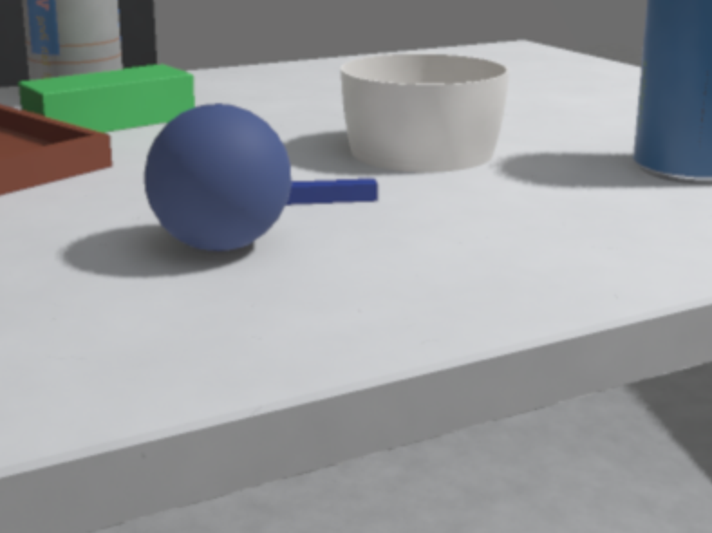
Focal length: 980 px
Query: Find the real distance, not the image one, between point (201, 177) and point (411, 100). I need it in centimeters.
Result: 17
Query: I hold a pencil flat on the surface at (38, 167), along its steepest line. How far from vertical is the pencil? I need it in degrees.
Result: 0
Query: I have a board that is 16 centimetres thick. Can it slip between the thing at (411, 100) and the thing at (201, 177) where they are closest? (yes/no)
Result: No
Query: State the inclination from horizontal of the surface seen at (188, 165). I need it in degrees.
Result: 65
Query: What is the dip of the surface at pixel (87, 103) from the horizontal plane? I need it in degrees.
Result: 90
